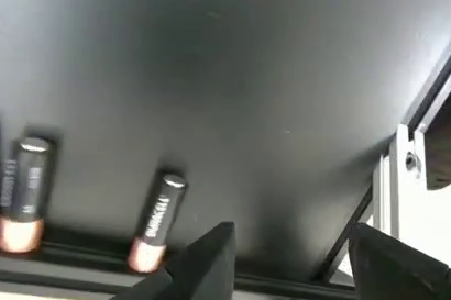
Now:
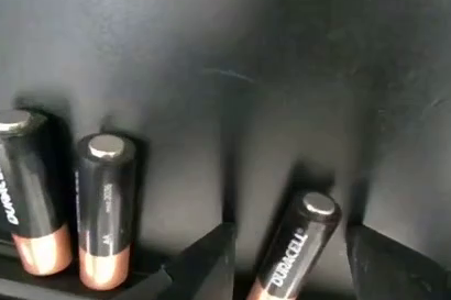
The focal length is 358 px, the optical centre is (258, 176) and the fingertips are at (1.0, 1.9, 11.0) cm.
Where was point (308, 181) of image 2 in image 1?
[169, 168]
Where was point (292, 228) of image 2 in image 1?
[158, 195]
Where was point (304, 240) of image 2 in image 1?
[166, 202]
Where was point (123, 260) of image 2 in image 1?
[39, 228]
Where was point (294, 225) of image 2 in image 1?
[159, 194]
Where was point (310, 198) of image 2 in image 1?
[169, 177]
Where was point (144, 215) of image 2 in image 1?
[54, 195]
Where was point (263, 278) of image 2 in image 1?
[140, 233]
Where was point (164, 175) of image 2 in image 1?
[71, 165]
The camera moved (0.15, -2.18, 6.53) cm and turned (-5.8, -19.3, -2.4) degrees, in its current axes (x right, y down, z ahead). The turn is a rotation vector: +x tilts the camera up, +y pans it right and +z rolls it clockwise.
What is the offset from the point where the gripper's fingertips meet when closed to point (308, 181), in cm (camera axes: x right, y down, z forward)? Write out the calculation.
Match in image 1: (169, 168)
Lens distortion: small
Without the rotation = (169, 168) rotated by (5.8, 19.3, 2.4) degrees = (292, 131)
Shift in y = 131 - 181 = -50 px
Pixels from centre = 131 - 176 = -45 px
Depth = (focal length * move down - pixels from centre * move ahead) / shift = (358 * (-2.18) - (-45) * 6.53) / (-50) = (-780.44 - (-293.85)) / (-50) = -486.59 / (-50) = 9.7 cm
Right of the camera = (x - centre x) * depth / focal length = (308 - 258) * 9.7 / 358 = 1.4 cm
Down from the camera = (y - centre y) * depth / focal length = (181 - 176) * 9.7 / 358 = 0.1 cm
From the fingertips = (right, down, depth) - fingertips = (1.4, 0.1, 9.7) - (1.0, 1.9, 11.0) = (0.4, -1.8, -1.3) cm
Between the fingers? no
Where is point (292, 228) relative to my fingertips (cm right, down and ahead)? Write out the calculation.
Match in image 1: (158, 195)
Lens distortion: small
Without the rotation = (158, 195) rotated by (5.8, 19.3, 2.4) degrees = (281, 157)
Shift in y = 157 - 228 = -71 px
Pixels from centre = 157 - 176 = -19 px
Depth = (focal length * move down - pixels from centre * move ahead) / shift = (358 * (-2.18) - (-19) * 6.53) / (-71) = (-780.44 - (-124.07)) / (-71) = -656.37 / (-71) = 9.2 cm
Right of the camera = (x - centre x) * depth / focal length = (292 - 258) * 9.2 / 358 = 0.9 cm
Down from the camera = (y - centre y) * depth / focal length = (228 - 176) * 9.2 / 358 = 1.3 cm
From the fingertips = (right, down, depth) - fingertips = (0.9, 1.3, 9.2) - (1.0, 1.9, 11.0) = (-0.1, -0.6, -1.8) cm
Between the fingers? maybe
